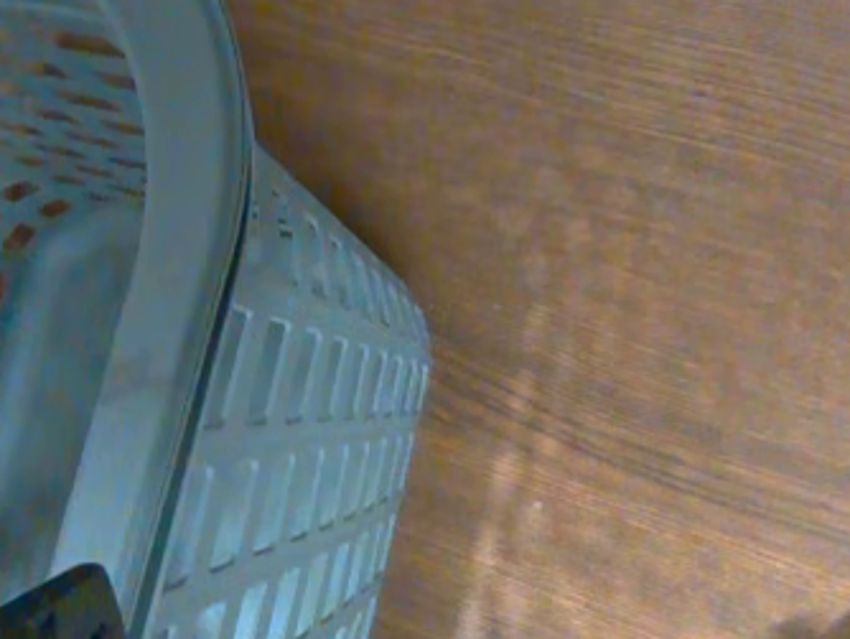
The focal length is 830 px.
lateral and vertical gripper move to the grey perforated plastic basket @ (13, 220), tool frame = left by 26.7 cm, then down by 6.9 cm
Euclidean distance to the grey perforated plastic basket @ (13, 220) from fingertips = 42.8 cm
